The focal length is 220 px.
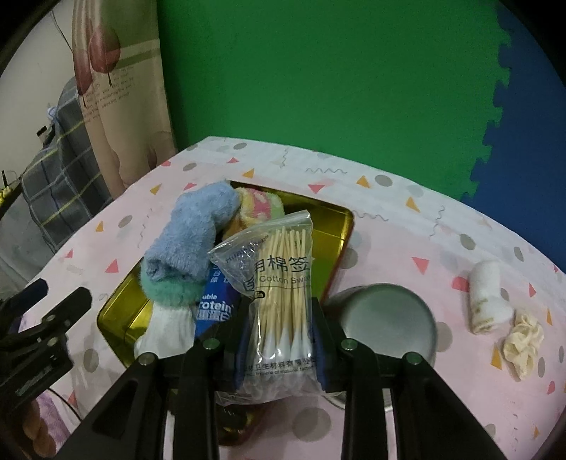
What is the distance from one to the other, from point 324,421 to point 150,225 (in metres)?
0.34

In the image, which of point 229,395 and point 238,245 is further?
point 238,245

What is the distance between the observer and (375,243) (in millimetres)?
245

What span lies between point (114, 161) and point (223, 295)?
52.2 centimetres

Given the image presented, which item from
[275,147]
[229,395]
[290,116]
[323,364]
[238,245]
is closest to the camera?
[323,364]

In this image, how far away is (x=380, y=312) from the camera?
0.15 meters

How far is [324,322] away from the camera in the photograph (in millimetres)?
91

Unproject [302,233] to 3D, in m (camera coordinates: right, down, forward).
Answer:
(0.015, -0.006, 0.136)

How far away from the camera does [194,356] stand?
69mm

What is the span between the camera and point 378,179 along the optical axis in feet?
1.08

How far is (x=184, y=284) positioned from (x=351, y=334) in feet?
0.42

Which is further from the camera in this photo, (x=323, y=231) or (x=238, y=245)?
(x=323, y=231)

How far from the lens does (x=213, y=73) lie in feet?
1.31

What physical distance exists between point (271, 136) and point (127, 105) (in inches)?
14.44

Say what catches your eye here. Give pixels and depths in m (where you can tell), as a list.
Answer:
- blue protein packet (214, 304): 0.134 m
- light blue fluffy sock (191, 237): 0.163 m
- rolled white cloth (488, 301)
- pink-yellow sock (258, 205): 0.218 m
- white sock (166, 329): 0.131 m
- gold tin tray (120, 308): 0.177 m

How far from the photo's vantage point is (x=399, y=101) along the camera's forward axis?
10.08 inches

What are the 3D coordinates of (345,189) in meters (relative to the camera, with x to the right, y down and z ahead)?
(0.102, -0.083, 0.316)

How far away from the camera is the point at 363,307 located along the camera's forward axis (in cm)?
15.5
